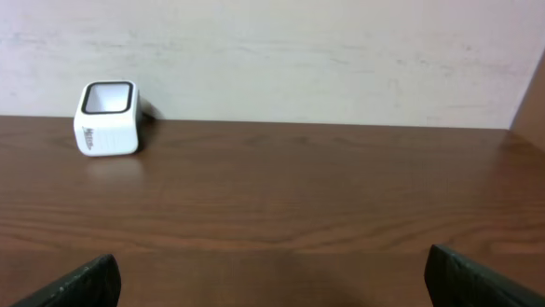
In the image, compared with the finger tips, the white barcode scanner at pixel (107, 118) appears higher.
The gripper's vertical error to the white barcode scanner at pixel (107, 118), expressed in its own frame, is 5 centimetres down.
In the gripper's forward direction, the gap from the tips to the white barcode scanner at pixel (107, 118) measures 37 centimetres.
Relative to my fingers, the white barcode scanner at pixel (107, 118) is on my left.
